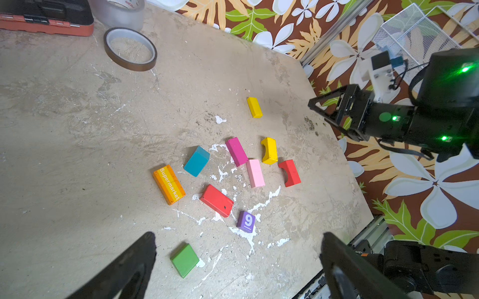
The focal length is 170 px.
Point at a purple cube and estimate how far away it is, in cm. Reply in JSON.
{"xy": [247, 219], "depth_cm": 32.7}
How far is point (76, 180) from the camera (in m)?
0.232
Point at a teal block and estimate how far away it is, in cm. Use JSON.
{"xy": [198, 160], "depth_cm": 31.5}
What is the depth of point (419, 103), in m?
0.240
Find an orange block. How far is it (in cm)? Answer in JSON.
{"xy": [165, 178], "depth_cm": 27.8}
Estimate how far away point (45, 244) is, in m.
0.196
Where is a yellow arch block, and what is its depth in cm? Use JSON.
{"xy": [270, 159], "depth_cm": 41.2}
